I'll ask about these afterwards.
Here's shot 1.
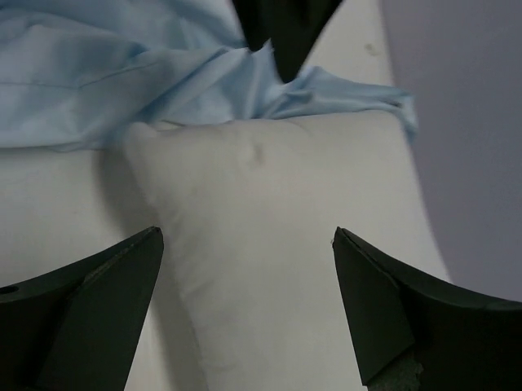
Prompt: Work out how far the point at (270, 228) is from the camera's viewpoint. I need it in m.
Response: 0.317 m

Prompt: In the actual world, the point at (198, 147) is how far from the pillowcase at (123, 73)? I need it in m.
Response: 0.149 m

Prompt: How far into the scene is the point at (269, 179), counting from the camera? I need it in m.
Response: 0.324 m

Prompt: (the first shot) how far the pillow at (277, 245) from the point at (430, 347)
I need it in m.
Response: 0.253 m

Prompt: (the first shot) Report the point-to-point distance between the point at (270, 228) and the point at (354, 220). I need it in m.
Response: 0.103 m

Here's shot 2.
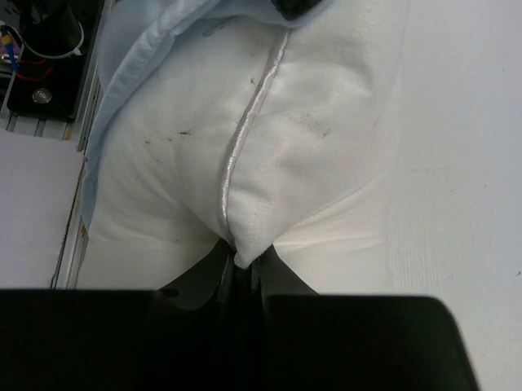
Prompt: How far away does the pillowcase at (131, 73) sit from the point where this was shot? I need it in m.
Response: 0.131 m

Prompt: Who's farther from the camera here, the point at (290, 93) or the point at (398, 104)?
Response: the point at (398, 104)

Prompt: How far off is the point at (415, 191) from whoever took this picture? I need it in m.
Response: 0.426 m

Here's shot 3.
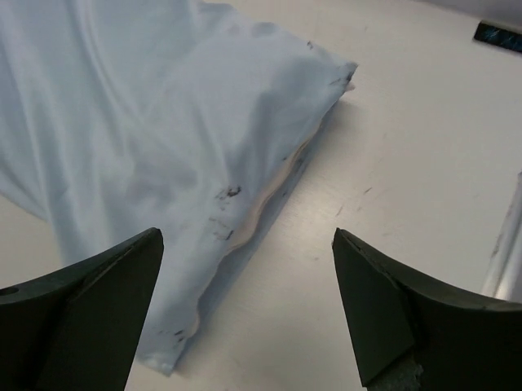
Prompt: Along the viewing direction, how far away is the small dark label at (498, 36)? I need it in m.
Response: 0.433 m

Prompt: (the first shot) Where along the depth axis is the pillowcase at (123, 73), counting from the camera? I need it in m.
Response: 0.357 m

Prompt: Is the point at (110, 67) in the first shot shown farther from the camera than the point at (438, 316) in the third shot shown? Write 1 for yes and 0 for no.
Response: 1

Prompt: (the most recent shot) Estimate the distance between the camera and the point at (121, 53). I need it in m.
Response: 0.292 m

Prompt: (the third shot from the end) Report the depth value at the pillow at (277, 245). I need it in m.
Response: 0.318 m

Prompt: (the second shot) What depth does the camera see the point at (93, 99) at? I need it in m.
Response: 0.381 m

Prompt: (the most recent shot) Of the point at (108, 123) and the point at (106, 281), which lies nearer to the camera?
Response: the point at (106, 281)

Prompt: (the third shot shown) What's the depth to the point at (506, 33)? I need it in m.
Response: 0.433 m

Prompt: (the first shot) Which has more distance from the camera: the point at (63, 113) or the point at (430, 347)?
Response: the point at (63, 113)

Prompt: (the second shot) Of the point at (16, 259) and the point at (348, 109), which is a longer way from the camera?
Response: the point at (16, 259)

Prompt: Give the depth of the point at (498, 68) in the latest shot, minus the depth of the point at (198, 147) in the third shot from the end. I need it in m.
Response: 0.129 m

